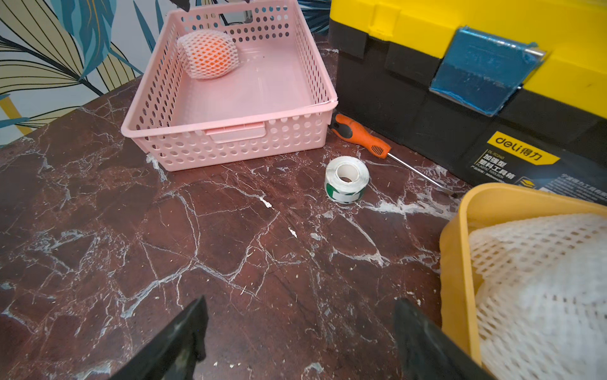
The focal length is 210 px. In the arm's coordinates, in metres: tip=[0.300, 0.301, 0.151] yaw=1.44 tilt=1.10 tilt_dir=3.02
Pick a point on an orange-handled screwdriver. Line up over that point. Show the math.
Orange-handled screwdriver: pixel (348, 129)
Where the gripper would land: (300, 334)
Offset right in the picture ≈ 0.069 m
Offset up in the picture ≈ 0.233 m
Picture right, in the arm's axes = (cos(yaw), sin(yaw)) = (cos(1.44), sin(1.44)) = (0.130, 0.991)
Picture up, in the arm's axes = (-sin(yaw), cos(yaw)) = (-0.991, 0.130)
Move = offset right × picture right + offset up × picture up = 0.069 × (0.130, 0.991) + 0.233 × (-0.991, 0.130) = (-0.222, 0.099) m
New position = tip + move = (0.300, 0.301) + (-0.222, 0.099) = (0.078, 0.400) m
Distance to move = √((-0.222)² + 0.099²) = 0.243 m
Lined up already (within 0.02 m)? 0.243 ≥ 0.02, so no
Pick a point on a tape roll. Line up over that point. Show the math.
Tape roll: pixel (344, 192)
Where the gripper would land: (300, 334)
Offset right in the picture ≈ 0.052 m
Offset up in the picture ≈ 0.133 m
Picture right, in the arm's axes = (cos(yaw), sin(yaw)) = (cos(1.44), sin(1.44)) = (0.130, 0.991)
Picture up, in the arm's axes = (-sin(yaw), cos(yaw)) = (-0.991, 0.130)
Move = offset right × picture right + offset up × picture up = 0.052 × (0.130, 0.991) + 0.133 × (-0.991, 0.130) = (-0.125, 0.069) m
New position = tip + move = (0.300, 0.301) + (-0.125, 0.069) = (0.175, 0.370) m
Distance to move = √((-0.125)² + 0.069²) = 0.143 m
Lined up already (within 0.02 m)? 0.143 ≥ 0.02, so no
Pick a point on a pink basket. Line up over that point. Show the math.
Pink basket: pixel (218, 136)
Where the gripper would land: (300, 334)
Offset right in the picture ≈ -0.101 m
Offset up in the picture ≈ 0.183 m
Picture right, in the arm's axes = (cos(yaw), sin(yaw)) = (cos(1.44), sin(1.44)) = (0.130, 0.991)
Picture up, in the arm's axes = (-sin(yaw), cos(yaw)) = (-0.991, 0.130)
Move = offset right × picture right + offset up × picture up = -0.101 × (0.130, 0.991) + 0.183 × (-0.991, 0.130) = (-0.194, -0.076) m
New position = tip + move = (0.300, 0.301) + (-0.194, -0.076) = (0.106, 0.225) m
Distance to move = √((-0.194)² + (-0.076)²) = 0.208 m
Lined up already (within 0.02 m)? 0.208 ≥ 0.02, so no
